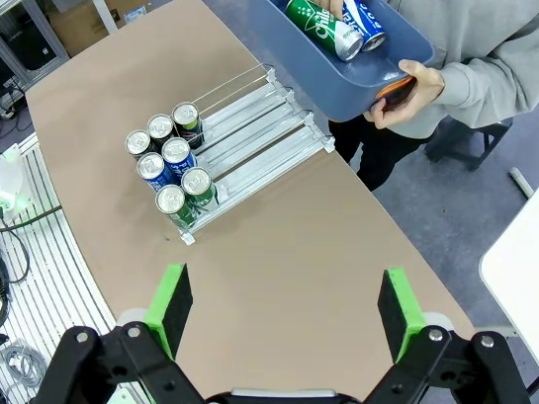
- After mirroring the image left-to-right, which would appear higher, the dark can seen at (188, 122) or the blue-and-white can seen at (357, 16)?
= the blue-and-white can
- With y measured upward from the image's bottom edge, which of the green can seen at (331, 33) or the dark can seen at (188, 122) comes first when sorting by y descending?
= the green can
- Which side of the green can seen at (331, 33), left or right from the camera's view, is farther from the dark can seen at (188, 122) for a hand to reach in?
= right
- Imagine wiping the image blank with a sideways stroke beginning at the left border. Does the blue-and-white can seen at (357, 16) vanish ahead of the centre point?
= no
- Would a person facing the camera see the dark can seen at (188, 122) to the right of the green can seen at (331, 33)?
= yes
